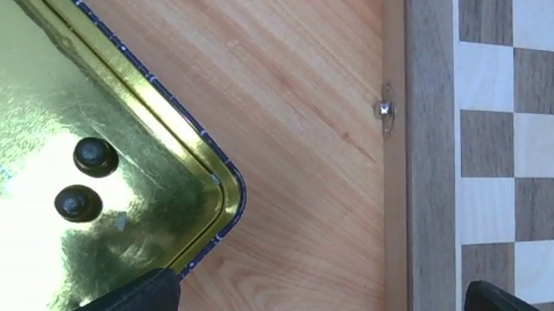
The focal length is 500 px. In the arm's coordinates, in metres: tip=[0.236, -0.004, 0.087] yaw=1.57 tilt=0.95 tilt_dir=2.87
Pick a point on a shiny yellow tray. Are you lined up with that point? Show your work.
Shiny yellow tray: at (19, 249)
Where the gripper would land if it went straight down: (258, 270)
Offset right in the image ≈ -0.094 m
Offset up in the image ≈ 0.008 m
Image right, in the arm's axes = (cos(yaw), sin(yaw)) = (cos(1.57), sin(1.57)) = (0.001, 1.000)
Image up, in the arm's axes = (-sin(yaw), cos(yaw)) = (-1.000, 0.001)
Move = offset right × image right + offset up × image up = -0.094 × (0.001, 1.000) + 0.008 × (-1.000, 0.001) = (-0.008, -0.094) m
Target = tip + move = (0.236, -0.004) + (-0.008, -0.094) = (0.228, -0.098) m
Length of the move = √((-0.008)² + (-0.094)²) = 0.094 m
Lined up (within 0.02 m)? 0.094 ≥ 0.02, so no
